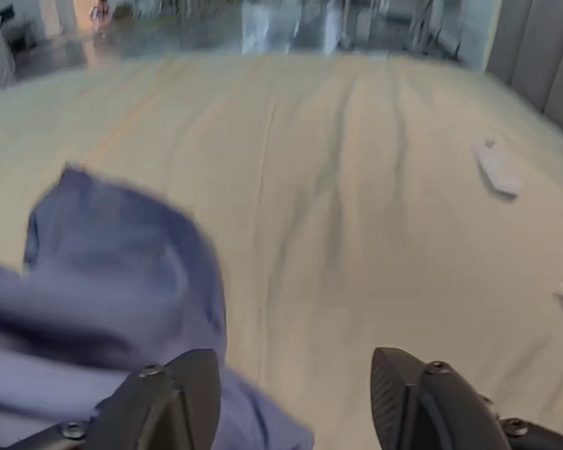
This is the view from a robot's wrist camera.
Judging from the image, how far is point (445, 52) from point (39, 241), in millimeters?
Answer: 3810
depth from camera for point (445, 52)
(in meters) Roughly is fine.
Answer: 2.77
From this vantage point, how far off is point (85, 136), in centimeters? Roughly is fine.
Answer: 43
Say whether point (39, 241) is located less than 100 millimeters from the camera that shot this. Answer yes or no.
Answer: No.
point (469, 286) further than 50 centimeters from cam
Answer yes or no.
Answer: No.
